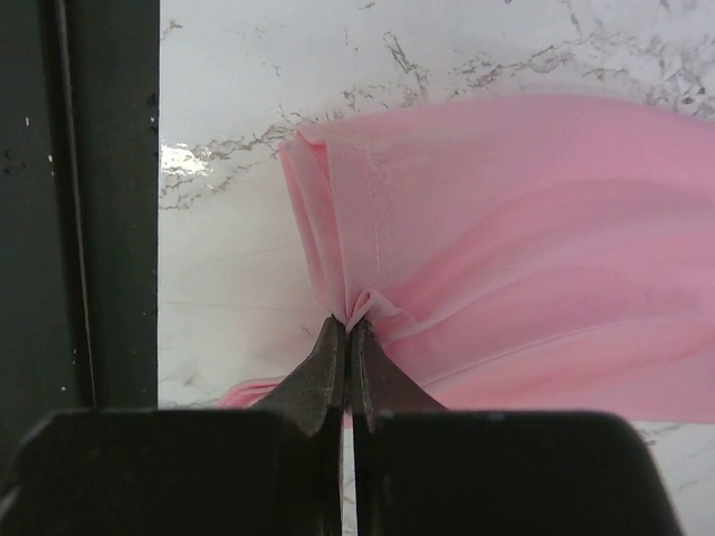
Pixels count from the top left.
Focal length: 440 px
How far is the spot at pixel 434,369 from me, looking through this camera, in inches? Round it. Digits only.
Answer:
9
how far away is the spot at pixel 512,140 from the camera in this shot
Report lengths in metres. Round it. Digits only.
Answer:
0.21
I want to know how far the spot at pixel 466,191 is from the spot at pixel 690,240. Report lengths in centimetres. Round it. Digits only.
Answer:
15
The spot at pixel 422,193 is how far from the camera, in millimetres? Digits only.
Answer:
208
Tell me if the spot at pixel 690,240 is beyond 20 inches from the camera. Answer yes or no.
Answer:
No.
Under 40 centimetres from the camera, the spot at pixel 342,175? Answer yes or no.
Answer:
Yes.
